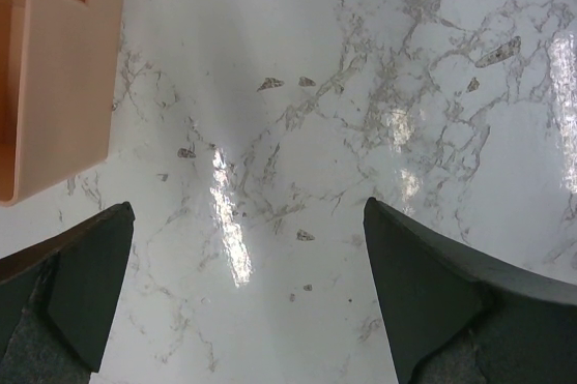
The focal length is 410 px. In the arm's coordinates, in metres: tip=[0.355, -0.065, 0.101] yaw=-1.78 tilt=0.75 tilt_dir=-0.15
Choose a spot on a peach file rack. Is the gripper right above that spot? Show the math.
Peach file rack: at (28, 10)
Going straight down, the gripper lands at: (257, 174)
Offset right in the picture ≈ -0.076 m
Offset up in the picture ≈ 0.072 m
Picture right, in the arm's axes = (cos(yaw), sin(yaw)) = (cos(-1.78), sin(-1.78)) = (-0.208, -0.978)
Picture up, in the arm's axes = (-sin(yaw), cos(yaw)) = (0.978, -0.208)
Move = offset right * picture right + offset up * picture up = -0.076 * (-0.208, -0.978) + 0.072 * (0.978, -0.208) = (0.086, 0.059) m
Target = tip + move = (0.355, -0.065) + (0.086, 0.059) = (0.441, -0.006) m
Length of the move = sqrt(0.086^2 + 0.059^2) = 0.104 m
Lined up (within 0.02 m)? 0.104 >= 0.02, so no
